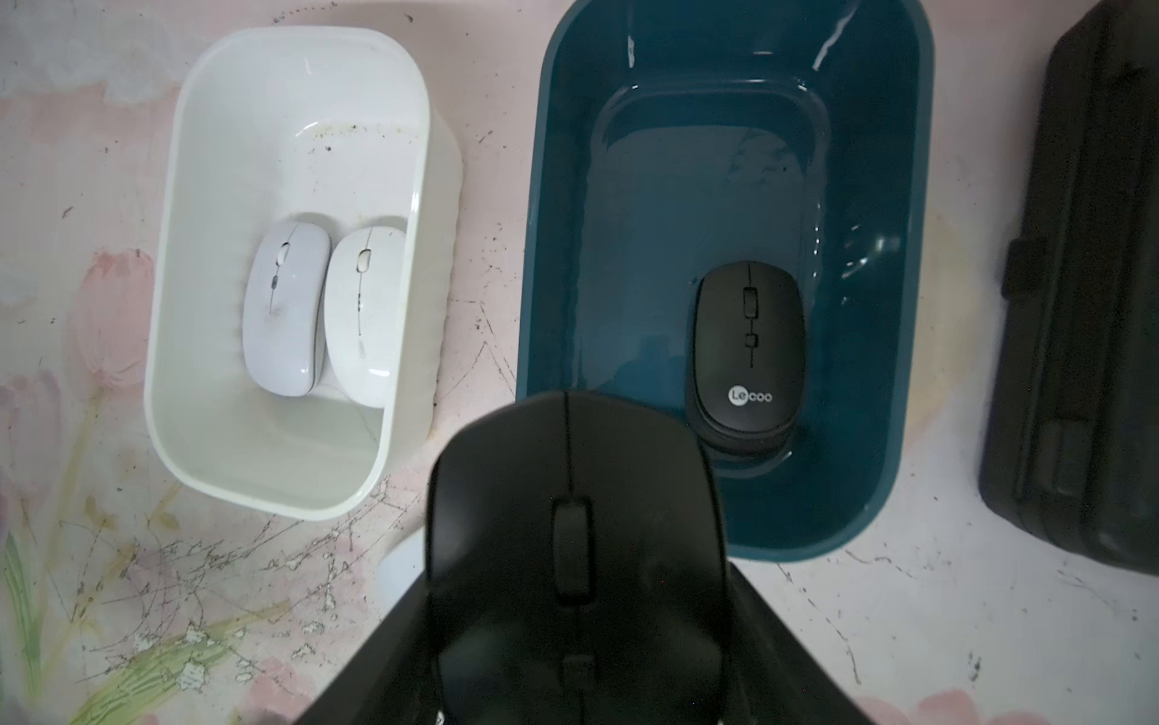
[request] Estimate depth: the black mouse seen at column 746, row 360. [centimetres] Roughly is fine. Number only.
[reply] 21
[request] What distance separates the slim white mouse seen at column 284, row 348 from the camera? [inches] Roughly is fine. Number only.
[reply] 11
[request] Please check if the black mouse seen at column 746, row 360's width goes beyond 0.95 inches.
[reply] yes
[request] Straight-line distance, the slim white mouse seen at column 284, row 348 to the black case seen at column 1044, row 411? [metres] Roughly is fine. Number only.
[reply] 0.41
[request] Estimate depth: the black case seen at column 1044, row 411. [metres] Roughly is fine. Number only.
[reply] 0.18
